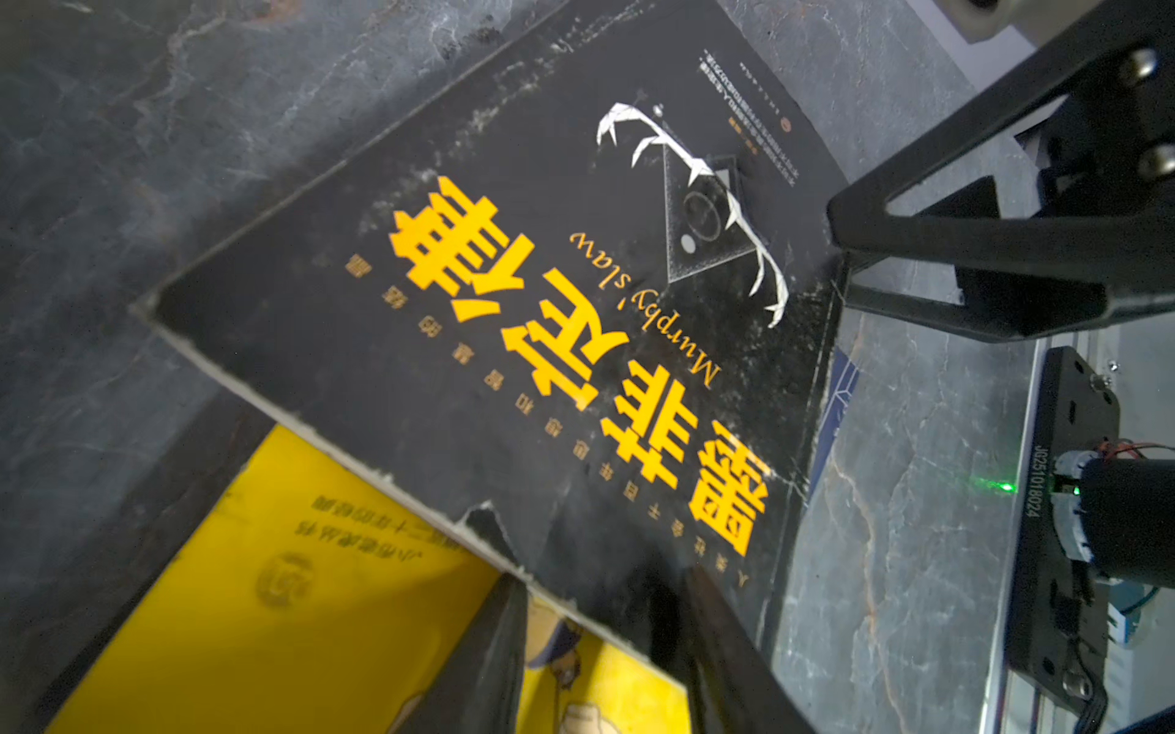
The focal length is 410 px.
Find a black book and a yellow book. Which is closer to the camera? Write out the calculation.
Black book: at (532, 314), depth ≈ 10.1 cm
Yellow book: at (299, 622), depth ≈ 7.5 cm
Depths: 7.5 < 10.1
Closer to the camera: yellow book
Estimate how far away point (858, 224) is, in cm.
12.0
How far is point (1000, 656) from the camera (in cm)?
21.0
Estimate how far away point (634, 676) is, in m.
0.10
